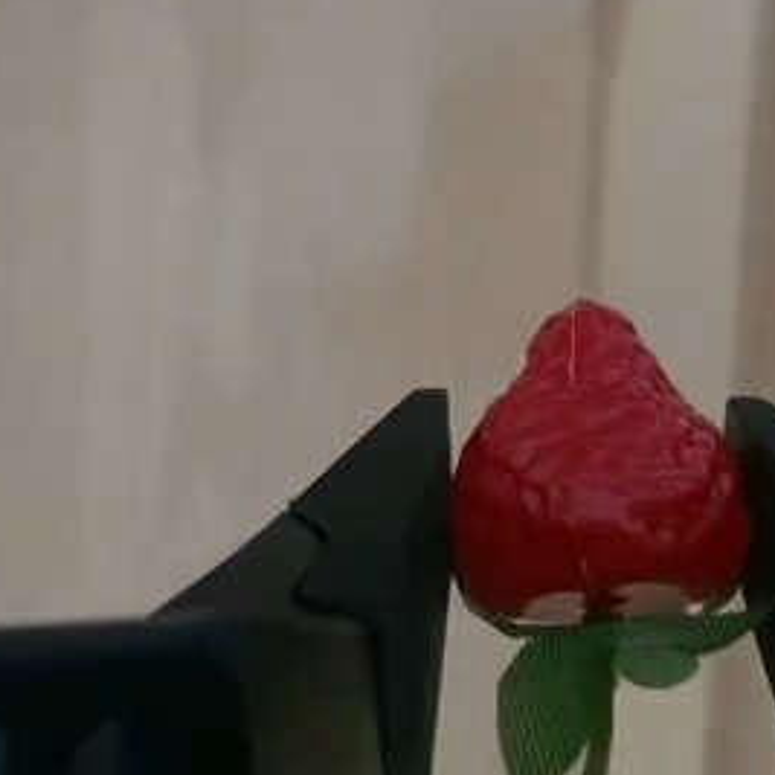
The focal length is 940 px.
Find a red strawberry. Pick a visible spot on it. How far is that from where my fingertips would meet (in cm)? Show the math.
Where the fingertips would meet: at (611, 450), depth: about 11.0 cm
Red strawberry: at (596, 483), depth: about 8.7 cm
Ahead = object depth - fingertip depth = 8.7 - 11.0 = -2.3 cm
Right of the fingertips: about -0.3 cm
Down from the fingertips: about -0.1 cm
Distance = sqrt(ahead^2 + right^2 + down^2) = sqrt((-2.3)^2 + (-0.3)^2 + (-0.1)^2) = 2.3 cm
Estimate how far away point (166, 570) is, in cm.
26.9
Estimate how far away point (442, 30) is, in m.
0.27
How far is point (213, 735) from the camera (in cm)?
3.6
